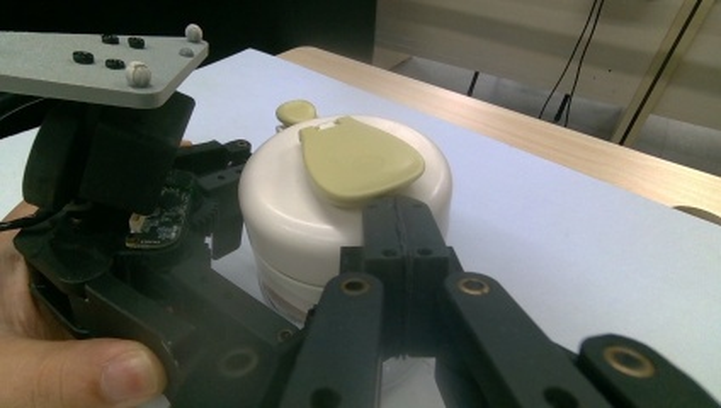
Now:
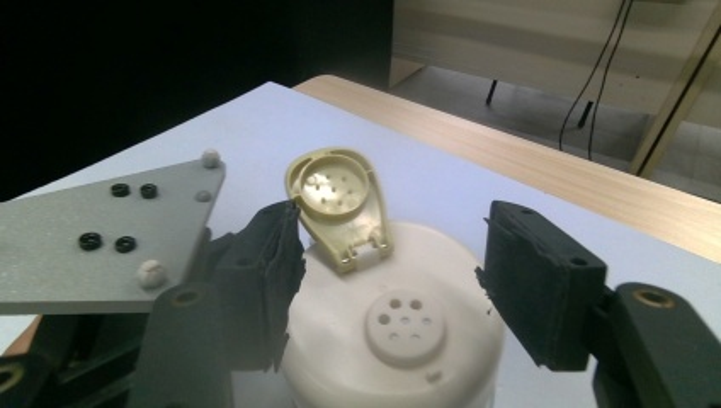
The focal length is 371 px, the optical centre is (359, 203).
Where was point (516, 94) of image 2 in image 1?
[496, 88]
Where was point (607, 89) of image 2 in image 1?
[582, 81]
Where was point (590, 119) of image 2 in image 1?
[565, 113]
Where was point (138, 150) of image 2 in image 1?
hidden
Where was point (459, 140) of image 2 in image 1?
[436, 105]
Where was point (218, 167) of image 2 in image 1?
[201, 42]
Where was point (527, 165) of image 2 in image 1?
[499, 127]
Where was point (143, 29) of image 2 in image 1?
out of view
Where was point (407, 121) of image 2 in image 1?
[386, 88]
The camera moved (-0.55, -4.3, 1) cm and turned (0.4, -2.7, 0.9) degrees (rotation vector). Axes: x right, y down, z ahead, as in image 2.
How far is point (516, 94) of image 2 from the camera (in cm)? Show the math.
In image 1: (496, 88)
Lens distortion: small
Corrected for the turn = (496, 88) rotated by (-0.4, 2.7, -0.9) degrees = (514, 86)
Disparity in y = 86 - 94 = -8 px, too small to triangulate
Depth ≈ 170.9 cm
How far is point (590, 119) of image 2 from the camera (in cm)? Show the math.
In image 1: (565, 113)
Lens distortion: small
Corrected for the turn = (565, 113) rotated by (-0.4, 2.7, -0.9) degrees = (587, 110)
Disparity in y = 110 - 119 = -9 px, too small to triangulate
Depth ≈ 150.5 cm
